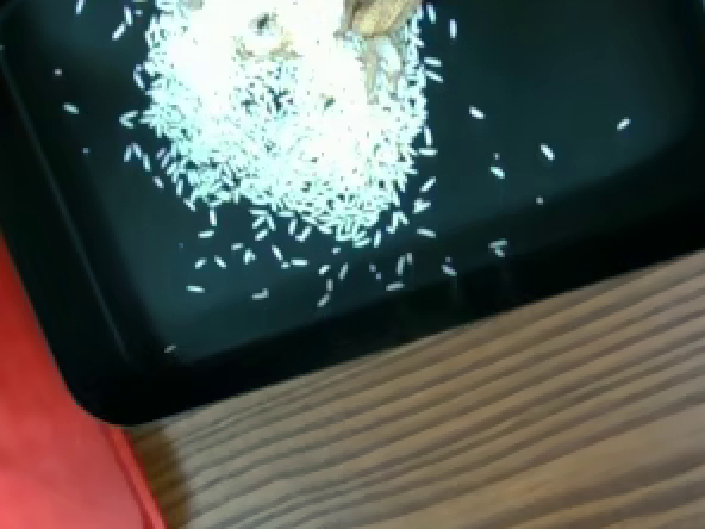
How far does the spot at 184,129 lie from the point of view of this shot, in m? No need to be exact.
0.30m
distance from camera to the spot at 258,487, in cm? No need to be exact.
33cm
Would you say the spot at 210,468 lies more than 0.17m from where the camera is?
Yes
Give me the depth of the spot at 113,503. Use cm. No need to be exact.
34cm
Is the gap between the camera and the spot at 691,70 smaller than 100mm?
No
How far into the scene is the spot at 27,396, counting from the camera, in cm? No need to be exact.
33cm
